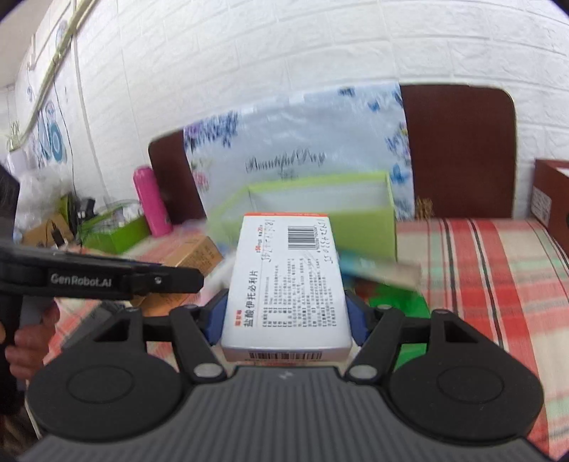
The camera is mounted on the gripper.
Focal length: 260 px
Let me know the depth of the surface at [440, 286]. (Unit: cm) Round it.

29 cm

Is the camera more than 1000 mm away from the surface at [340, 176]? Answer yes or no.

no

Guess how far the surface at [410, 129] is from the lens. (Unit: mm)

405 mm

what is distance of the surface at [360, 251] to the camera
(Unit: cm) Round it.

33 cm

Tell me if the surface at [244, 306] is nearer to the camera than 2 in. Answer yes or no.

no

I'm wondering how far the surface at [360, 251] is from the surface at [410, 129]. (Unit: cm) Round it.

25 cm

